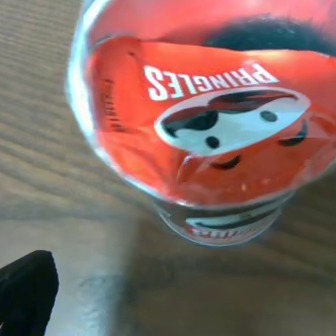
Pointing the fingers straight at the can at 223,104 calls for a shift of 0.5 centimetres to the right and 5.2 centimetres up.
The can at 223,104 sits 6.7 centimetres from the camera.
